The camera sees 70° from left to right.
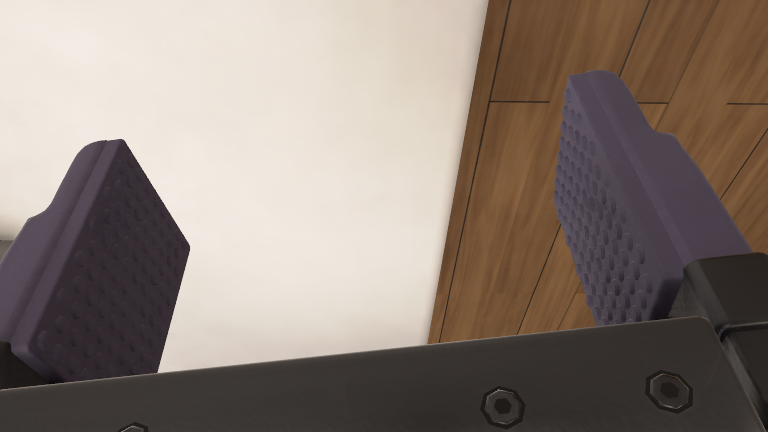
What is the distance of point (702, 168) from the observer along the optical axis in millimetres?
1443

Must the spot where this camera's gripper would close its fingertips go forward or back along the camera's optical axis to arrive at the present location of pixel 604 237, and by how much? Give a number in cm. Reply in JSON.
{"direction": "back", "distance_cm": 3.1}

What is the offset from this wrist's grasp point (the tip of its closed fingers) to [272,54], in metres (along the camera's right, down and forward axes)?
(-0.066, -0.096, 0.233)

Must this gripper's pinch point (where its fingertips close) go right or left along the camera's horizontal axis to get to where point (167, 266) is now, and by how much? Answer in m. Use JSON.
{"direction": "left", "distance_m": 0.045}

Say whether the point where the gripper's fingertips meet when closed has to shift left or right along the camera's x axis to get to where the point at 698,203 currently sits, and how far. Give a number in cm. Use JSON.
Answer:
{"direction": "right", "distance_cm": 5.5}

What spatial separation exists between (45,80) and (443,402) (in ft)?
1.324

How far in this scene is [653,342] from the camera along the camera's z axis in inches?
2.50

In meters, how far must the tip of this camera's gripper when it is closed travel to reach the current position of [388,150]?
0.299

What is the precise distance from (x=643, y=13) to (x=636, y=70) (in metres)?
0.136

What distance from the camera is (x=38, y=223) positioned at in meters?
0.104

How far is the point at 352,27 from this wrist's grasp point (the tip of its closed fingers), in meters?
0.247

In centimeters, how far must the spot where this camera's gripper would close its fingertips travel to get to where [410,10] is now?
24.6

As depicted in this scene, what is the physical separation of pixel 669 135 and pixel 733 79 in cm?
139.7

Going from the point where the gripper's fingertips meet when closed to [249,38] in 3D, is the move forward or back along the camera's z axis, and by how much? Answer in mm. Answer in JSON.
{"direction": "forward", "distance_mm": 224}

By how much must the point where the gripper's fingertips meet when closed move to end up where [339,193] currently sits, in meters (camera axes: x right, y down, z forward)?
(-0.030, -0.008, 0.328)

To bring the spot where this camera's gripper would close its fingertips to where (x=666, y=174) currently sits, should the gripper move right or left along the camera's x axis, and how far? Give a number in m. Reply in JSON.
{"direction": "right", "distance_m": 0.053}

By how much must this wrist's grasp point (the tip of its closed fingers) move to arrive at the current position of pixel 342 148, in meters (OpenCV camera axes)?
(-0.025, -0.041, 0.293)

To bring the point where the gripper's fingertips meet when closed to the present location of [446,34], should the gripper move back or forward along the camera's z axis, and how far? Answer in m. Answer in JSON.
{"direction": "forward", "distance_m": 0.227}

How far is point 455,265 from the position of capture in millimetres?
1703

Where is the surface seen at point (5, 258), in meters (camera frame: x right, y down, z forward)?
(-0.068, 0.008, 0.099)
